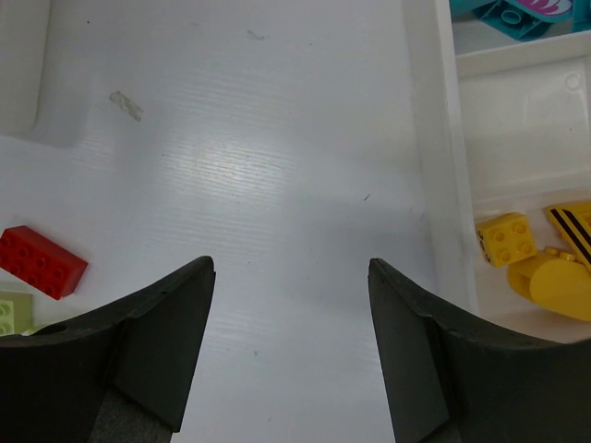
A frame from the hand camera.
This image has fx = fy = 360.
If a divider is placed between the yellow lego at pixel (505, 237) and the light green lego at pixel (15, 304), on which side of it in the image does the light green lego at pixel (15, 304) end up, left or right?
Left
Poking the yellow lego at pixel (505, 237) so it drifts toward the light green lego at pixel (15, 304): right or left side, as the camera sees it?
Right
